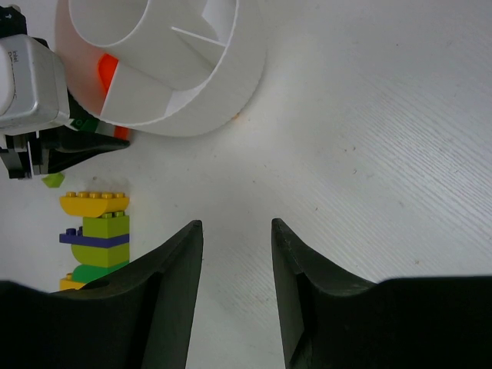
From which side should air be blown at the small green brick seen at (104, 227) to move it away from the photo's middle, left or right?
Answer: right
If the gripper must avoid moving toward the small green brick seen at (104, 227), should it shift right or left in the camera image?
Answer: right
